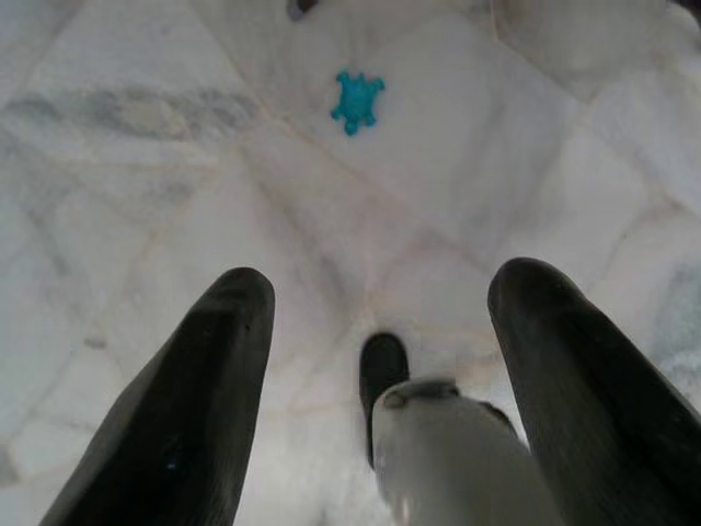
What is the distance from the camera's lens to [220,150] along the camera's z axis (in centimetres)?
65.3

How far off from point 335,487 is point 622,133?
0.663 m

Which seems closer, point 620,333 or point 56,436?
point 620,333

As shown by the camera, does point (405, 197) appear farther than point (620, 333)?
Yes

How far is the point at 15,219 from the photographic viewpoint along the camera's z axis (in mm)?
660

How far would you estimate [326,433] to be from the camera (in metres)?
0.637

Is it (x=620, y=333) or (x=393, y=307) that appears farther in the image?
(x=393, y=307)

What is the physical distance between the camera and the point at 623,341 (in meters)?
0.069

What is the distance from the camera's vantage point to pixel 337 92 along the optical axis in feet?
2.122

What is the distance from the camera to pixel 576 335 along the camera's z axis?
0.231 feet

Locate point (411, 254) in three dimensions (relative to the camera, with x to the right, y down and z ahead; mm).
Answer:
(82, -15, 642)

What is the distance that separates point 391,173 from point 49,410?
0.611 metres

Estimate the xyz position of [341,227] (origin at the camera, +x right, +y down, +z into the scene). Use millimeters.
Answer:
(-19, -55, 645)

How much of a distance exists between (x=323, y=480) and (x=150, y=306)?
1.171 ft

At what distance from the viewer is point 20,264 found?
658 millimetres

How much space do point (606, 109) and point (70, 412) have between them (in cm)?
90.6

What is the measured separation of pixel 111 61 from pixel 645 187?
2.681 feet

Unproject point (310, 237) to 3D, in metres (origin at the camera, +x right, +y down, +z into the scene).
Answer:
(-0.064, -0.041, 0.646)

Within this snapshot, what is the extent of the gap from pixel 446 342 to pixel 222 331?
59.0cm

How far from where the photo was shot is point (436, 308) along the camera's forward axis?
63.9 cm

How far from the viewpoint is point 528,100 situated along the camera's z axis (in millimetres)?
647
